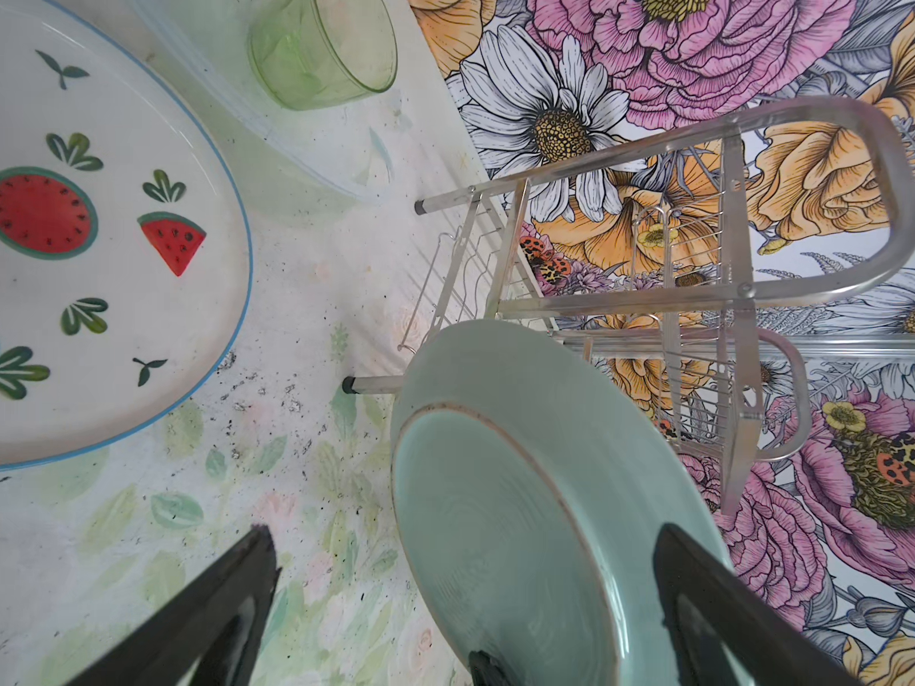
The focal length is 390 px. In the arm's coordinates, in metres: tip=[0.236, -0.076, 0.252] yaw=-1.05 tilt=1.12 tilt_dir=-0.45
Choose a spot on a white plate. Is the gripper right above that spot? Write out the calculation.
White plate: pixel (48, 260)
Where the gripper would land: (86, 443)
Error right in the picture ~ -0.024 m
Error up in the picture ~ 0.090 m
Picture right, in the arm's axes = (cos(yaw), sin(yaw)) = (cos(-1.05), sin(-1.05)) = (0.498, -0.867)
Picture up, in the arm's axes = (-sin(yaw), cos(yaw)) = (0.867, 0.498)
Move = error right * picture right + error up * picture up = -0.024 * (0.498, -0.867) + 0.090 * (0.867, 0.498) = (0.066, 0.066) m
Target = tip + move = (0.236, -0.076) + (0.066, 0.066) = (0.302, -0.010) m
Length of the move = sqrt(0.066**2 + 0.066**2) = 0.093 m
Lined up (within 0.02 m)? 0.093 >= 0.02, so no
